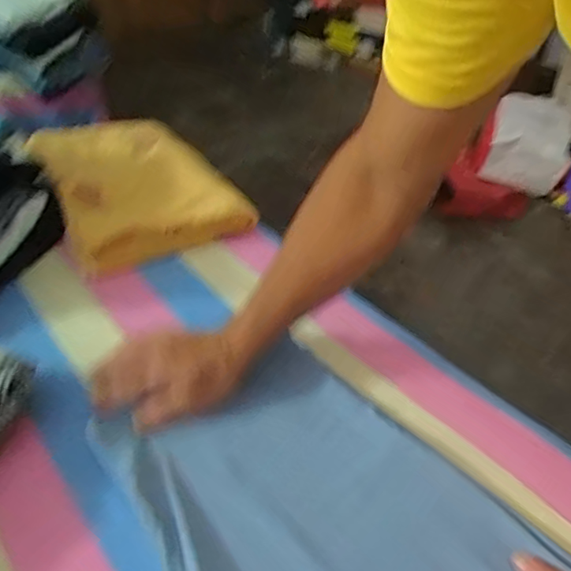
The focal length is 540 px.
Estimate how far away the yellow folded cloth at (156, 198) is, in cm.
75.6
